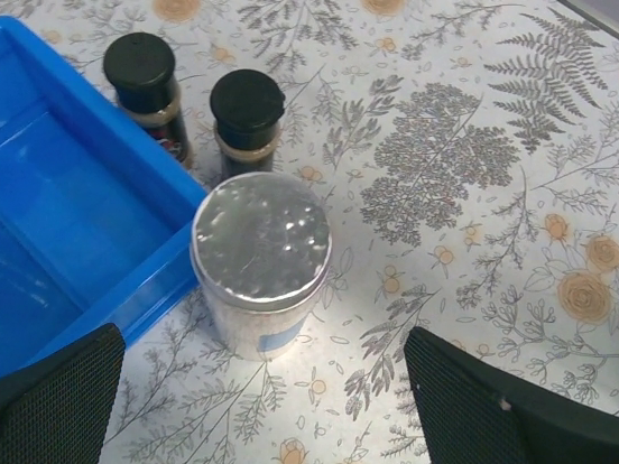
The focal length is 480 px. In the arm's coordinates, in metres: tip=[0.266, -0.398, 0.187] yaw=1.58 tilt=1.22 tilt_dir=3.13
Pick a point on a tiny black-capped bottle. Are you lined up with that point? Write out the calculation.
Tiny black-capped bottle: at (139, 56)
Spot straight below the gripper: (252, 393)
Offset right in the image ≈ -0.069 m
Offset up in the image ≈ 0.174 m
Image right, in the arm's axes = (cos(yaw), sin(yaw)) = (cos(1.58), sin(1.58)) = (-0.009, 1.000)
Image up, in the arm's axes = (-sin(yaw), cos(yaw)) = (-1.000, -0.009)
Move = offset right * image right + offset up * image up = -0.069 * (-0.009, 1.000) + 0.174 * (-1.000, -0.009) = (-0.173, -0.071) m
Target = tip + move = (0.266, -0.398) + (-0.173, -0.071) = (0.093, -0.469) m
Length of the move = sqrt((-0.173)^2 + (-0.071)^2) = 0.187 m
Lined up (within 0.02 m)? 0.187 >= 0.02, so no
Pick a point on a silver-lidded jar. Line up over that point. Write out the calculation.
Silver-lidded jar: at (261, 240)
Spot straight below the gripper: (252, 393)
Offset right in the image ≈ -0.001 m
Offset up in the image ≈ 0.044 m
Image right, in the arm's axes = (cos(yaw), sin(yaw)) = (cos(1.58), sin(1.58)) = (-0.009, 1.000)
Image up, in the arm's axes = (-sin(yaw), cos(yaw)) = (-1.000, -0.009)
Move = offset right * image right + offset up * image up = -0.001 * (-0.009, 1.000) + 0.044 * (-1.000, -0.009) = (-0.044, -0.001) m
Target = tip + move = (0.266, -0.398) + (-0.044, -0.001) = (0.222, -0.399) m
Length of the move = sqrt((-0.044)^2 + (-0.001)^2) = 0.044 m
Already lined up (within 0.02 m)? 0.044 >= 0.02, so no
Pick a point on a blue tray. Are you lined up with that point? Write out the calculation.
Blue tray: at (80, 196)
Spot straight below the gripper: (252, 393)
Offset right in the image ≈ -0.130 m
Offset up in the image ≈ 0.139 m
Image right, in the arm's axes = (cos(yaw), sin(yaw)) = (cos(1.58), sin(1.58)) = (-0.009, 1.000)
Image up, in the arm's axes = (-sin(yaw), cos(yaw)) = (-1.000, -0.009)
Move = offset right * image right + offset up * image up = -0.130 * (-0.009, 1.000) + 0.139 * (-1.000, -0.009) = (-0.138, -0.131) m
Target = tip + move = (0.266, -0.398) + (-0.138, -0.131) = (0.128, -0.529) m
Length of the move = sqrt((-0.138)^2 + (-0.131)^2) = 0.190 m
Lined up (within 0.02 m)? 0.190 >= 0.02, so no
